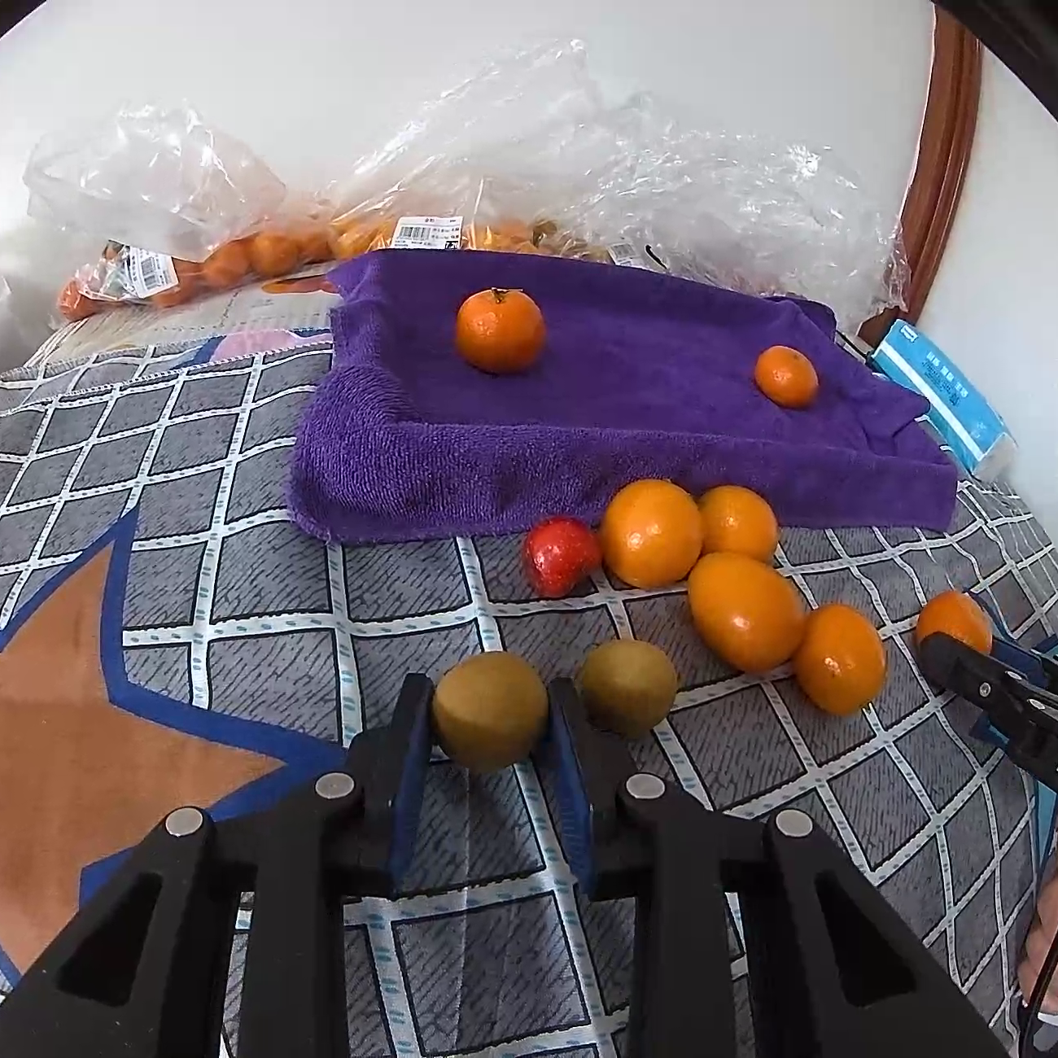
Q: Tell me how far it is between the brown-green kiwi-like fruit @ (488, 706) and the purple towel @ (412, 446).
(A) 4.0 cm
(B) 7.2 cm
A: B
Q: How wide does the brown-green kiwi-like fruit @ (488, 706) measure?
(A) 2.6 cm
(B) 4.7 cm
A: A
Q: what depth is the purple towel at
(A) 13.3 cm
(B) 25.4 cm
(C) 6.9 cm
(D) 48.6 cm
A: A
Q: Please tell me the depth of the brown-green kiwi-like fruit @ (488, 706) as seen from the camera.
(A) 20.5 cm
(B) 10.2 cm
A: B
